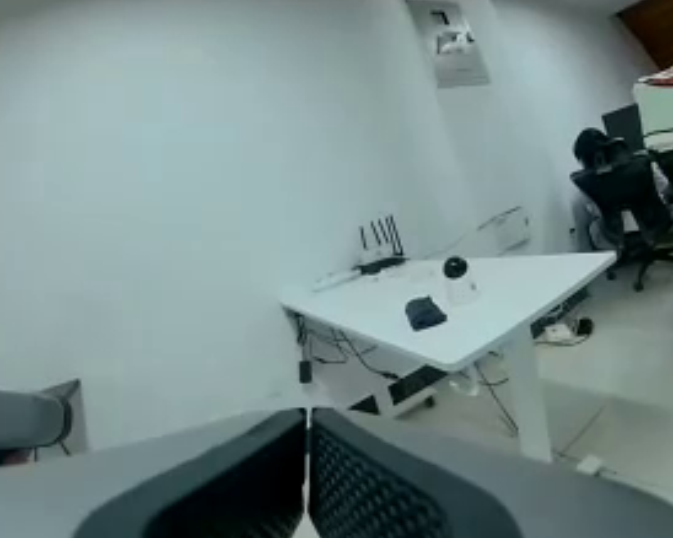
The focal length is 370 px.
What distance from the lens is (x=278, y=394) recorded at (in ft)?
5.44

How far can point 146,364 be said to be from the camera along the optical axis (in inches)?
55.93

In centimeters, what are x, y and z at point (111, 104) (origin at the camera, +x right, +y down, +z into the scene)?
(-97.7, -70.2, 134.9)

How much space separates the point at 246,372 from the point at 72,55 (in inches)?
64.49

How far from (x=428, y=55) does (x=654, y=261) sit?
2.25m

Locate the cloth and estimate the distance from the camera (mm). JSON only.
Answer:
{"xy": [426, 310], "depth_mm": 825}

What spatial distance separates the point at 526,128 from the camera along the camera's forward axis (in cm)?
216.6

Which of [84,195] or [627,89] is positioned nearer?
[84,195]

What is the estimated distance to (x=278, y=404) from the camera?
5.440 feet

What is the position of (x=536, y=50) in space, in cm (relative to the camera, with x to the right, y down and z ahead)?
(173.3, -180.9, 263.2)

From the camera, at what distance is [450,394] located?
1.83 meters

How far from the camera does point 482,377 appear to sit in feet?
6.16

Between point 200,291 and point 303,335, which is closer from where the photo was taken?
point 200,291

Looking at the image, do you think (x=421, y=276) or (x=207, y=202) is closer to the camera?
(x=421, y=276)

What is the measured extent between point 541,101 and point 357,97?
1.71 metres

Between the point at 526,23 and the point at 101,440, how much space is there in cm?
408.6

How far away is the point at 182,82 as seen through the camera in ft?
4.85

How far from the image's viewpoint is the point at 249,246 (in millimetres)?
1615
